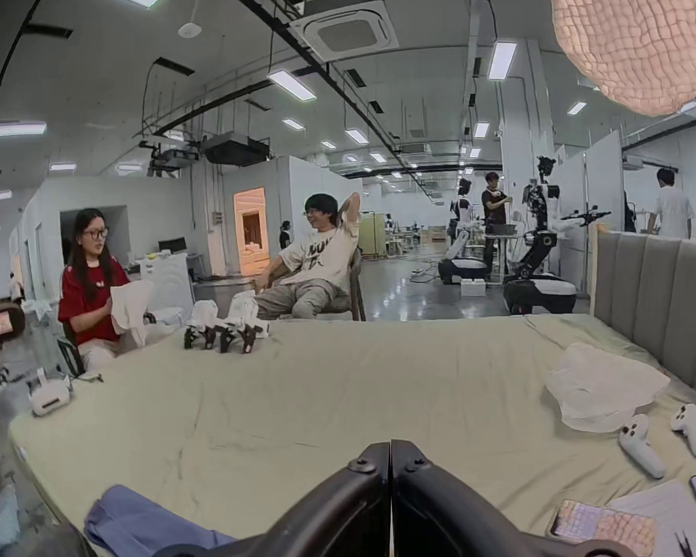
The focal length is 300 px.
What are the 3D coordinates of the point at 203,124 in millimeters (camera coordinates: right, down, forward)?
(-3866, -4035, 6715)

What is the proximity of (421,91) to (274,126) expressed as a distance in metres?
3.859

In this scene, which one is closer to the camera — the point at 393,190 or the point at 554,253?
the point at 554,253

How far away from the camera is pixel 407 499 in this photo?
67 mm

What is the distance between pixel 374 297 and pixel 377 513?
12.682 ft

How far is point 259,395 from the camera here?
27.22 inches

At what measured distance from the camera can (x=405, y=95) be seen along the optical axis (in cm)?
653.6

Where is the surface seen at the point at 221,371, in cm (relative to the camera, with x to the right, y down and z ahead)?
(-40.2, 27.6, 85.5)

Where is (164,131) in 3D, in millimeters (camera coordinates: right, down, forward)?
(-4187, -3359, 5513)

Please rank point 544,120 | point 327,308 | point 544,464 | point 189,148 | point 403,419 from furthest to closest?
point 189,148, point 544,120, point 327,308, point 403,419, point 544,464

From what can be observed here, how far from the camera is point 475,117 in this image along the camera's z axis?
614.5 centimetres

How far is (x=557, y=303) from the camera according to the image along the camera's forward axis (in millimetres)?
2200

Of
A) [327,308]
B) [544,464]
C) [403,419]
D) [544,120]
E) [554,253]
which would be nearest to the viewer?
[544,464]

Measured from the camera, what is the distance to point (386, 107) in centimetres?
696.4

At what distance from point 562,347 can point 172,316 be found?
7.722 ft

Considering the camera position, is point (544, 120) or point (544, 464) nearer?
point (544, 464)

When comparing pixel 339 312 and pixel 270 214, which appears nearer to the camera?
pixel 339 312

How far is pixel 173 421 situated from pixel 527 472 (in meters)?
0.743

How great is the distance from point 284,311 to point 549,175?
2565 mm

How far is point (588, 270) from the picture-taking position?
268.8 cm

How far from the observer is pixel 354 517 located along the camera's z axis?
6.0 centimetres

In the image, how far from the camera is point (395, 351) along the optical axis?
2.859ft

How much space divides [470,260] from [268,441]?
405.8 centimetres
